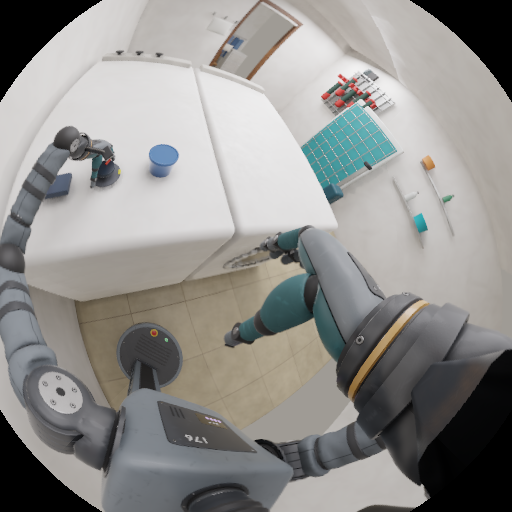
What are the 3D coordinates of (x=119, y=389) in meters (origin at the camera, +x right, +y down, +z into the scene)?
(-0.983, 0.961, 0.768)

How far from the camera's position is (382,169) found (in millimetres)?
2107

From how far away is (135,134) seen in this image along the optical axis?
0.470 metres

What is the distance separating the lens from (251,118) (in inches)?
37.75

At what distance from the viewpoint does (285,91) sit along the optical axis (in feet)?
9.082

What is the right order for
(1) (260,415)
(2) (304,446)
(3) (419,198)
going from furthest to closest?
(3) (419,198)
(1) (260,415)
(2) (304,446)

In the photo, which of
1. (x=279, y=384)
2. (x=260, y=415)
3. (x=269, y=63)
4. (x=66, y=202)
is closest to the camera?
(x=66, y=202)

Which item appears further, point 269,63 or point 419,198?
point 269,63

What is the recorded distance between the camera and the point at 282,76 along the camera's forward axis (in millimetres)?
2345

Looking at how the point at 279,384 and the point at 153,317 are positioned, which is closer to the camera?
the point at 153,317

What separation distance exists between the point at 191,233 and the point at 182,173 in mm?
233

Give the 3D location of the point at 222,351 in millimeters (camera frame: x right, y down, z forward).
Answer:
(-279, 797, 1339)

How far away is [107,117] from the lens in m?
0.401

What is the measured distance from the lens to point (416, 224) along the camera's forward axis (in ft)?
5.553

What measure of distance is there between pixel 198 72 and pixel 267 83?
2706 millimetres

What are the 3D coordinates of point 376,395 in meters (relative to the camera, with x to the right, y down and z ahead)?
(0.038, 0.044, 0.035)

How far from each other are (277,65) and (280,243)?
415.0 cm

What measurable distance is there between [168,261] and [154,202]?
0.859 ft

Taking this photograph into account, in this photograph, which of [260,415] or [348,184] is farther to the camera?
[348,184]

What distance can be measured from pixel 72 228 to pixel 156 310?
1017 mm

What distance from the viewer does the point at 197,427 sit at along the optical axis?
156mm

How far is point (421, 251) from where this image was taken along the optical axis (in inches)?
72.67

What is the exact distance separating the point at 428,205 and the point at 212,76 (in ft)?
9.927
